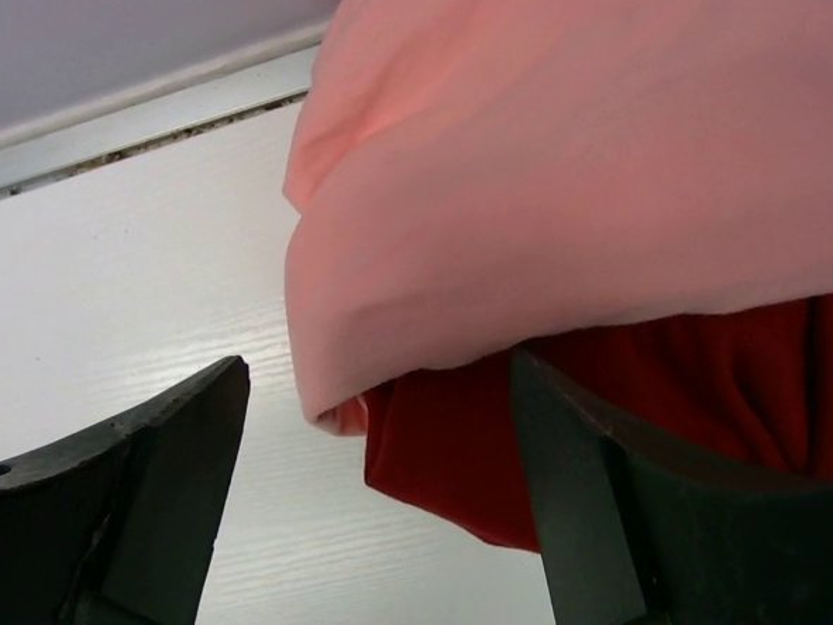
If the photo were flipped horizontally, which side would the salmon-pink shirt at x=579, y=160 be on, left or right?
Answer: left
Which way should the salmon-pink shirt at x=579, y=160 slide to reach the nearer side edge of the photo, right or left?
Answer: right
